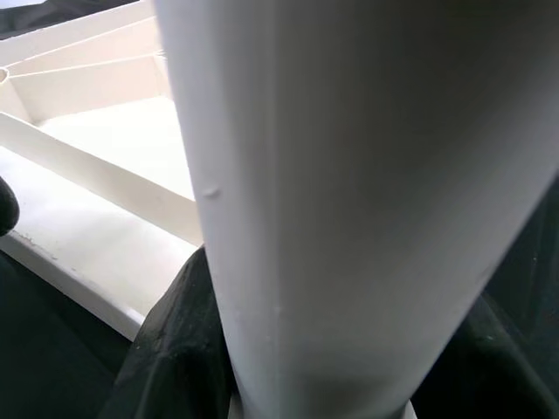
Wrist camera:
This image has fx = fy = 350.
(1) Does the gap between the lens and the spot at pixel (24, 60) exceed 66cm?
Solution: No
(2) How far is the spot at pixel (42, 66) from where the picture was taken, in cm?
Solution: 27.6cm
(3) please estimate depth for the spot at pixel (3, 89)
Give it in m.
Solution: 0.251m
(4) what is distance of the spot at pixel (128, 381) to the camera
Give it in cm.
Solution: 5.4cm
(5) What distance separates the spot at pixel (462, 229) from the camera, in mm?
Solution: 51mm
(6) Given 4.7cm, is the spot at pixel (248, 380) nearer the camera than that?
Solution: No
